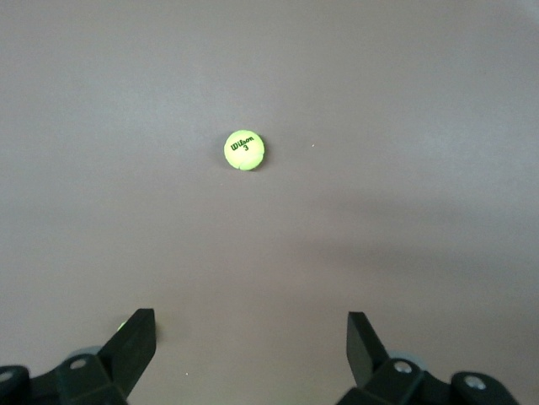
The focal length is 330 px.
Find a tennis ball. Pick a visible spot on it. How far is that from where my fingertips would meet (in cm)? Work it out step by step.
Where the fingertips would meet: at (251, 329), depth ≈ 16.4 cm
Tennis ball: at (244, 147), depth ≈ 54.1 cm
Ahead = object depth - fingertip depth = 54.1 - 16.4 = 37.7 cm
Right of the fingertips ≈ -3.5 cm
Down from the fingertips ≈ -16.0 cm
Total distance = √(ahead² + right² + down²) = √(37.7² + (-3.5)² + (-16.0)²) = 41.1 cm
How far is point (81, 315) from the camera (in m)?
0.668
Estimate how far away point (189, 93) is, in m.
0.591
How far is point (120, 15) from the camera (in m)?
0.576
